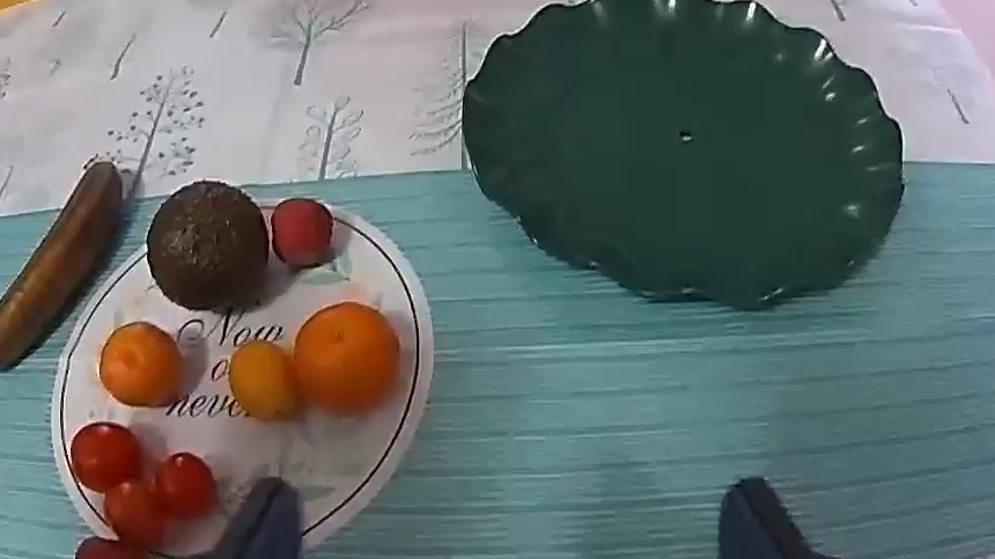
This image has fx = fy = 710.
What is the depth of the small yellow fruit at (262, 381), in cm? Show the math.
Physical size: about 3.4 cm
Edge pixels: (254, 340), (270, 420)
Apparent size = sqrt((270 - 254)^2 + (420 - 340)^2) = 82 px
Depth = focal length * physical size / apparent size = 710 * 3.4 / 82 = 29.4 cm
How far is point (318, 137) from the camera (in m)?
0.399
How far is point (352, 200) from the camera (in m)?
0.369
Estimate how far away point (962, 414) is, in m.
0.278
